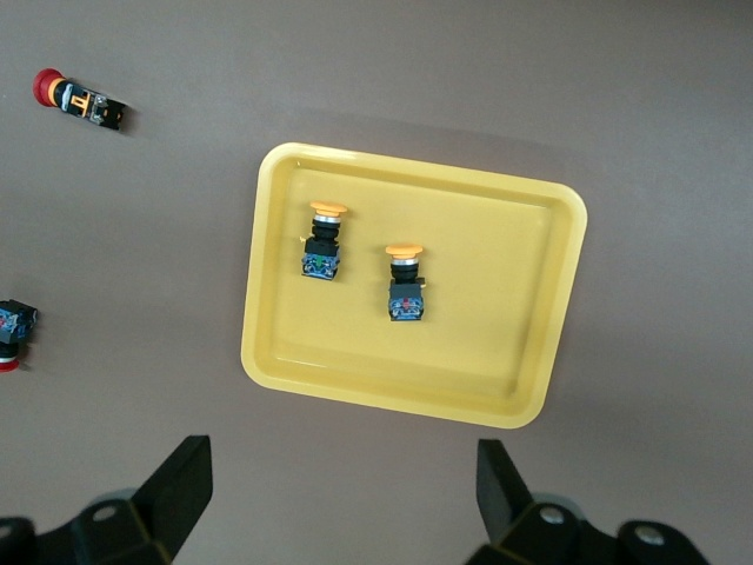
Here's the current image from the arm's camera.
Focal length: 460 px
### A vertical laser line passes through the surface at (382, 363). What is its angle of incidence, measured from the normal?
roughly 1 degree

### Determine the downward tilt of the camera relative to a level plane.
roughly 79 degrees

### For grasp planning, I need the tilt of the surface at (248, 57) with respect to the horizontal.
roughly 0 degrees

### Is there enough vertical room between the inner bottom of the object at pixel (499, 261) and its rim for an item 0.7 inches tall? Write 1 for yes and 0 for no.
1

